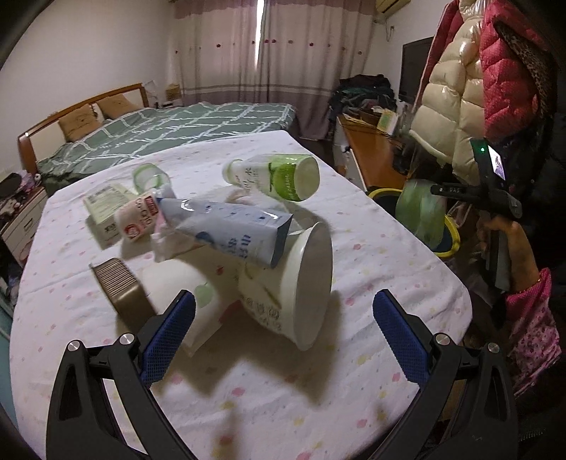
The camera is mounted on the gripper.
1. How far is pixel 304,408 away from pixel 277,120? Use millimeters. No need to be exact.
1571 millimetres.
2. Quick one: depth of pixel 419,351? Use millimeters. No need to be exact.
62 millimetres.
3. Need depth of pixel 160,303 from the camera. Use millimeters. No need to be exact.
122 millimetres.
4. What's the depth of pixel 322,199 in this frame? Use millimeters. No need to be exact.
328 millimetres.
